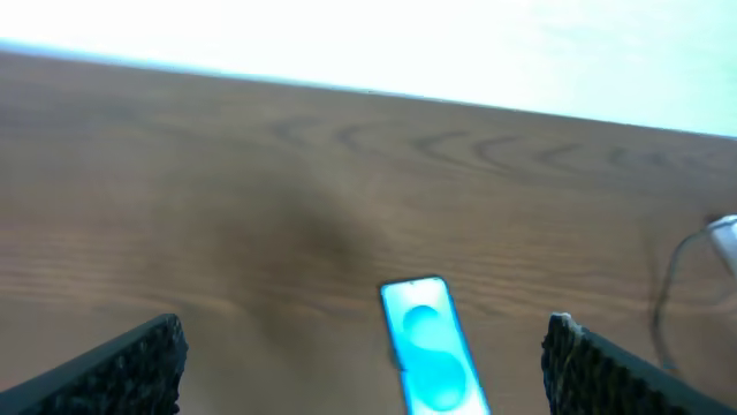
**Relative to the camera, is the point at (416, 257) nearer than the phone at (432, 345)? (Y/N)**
N

